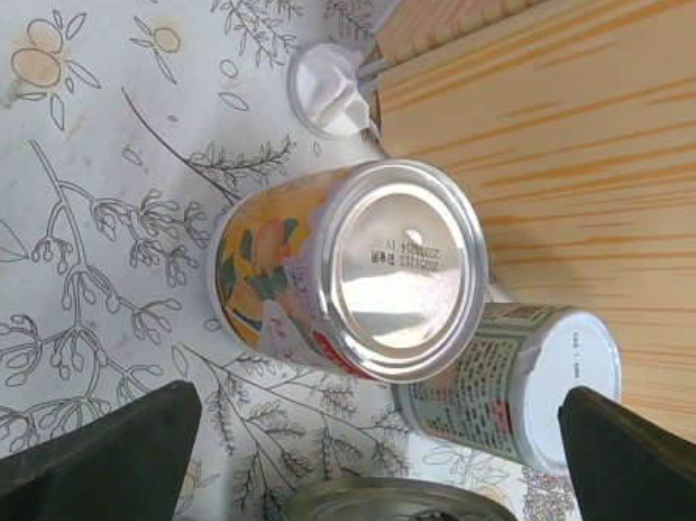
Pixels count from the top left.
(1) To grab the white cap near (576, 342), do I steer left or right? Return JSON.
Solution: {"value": "right"}
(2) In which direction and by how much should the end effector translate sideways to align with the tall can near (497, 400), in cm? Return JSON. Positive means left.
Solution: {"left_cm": -4.4}
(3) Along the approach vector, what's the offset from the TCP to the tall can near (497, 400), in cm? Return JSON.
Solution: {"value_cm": 3.9}
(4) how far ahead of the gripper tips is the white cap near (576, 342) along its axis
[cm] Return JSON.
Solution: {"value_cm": 6.2}
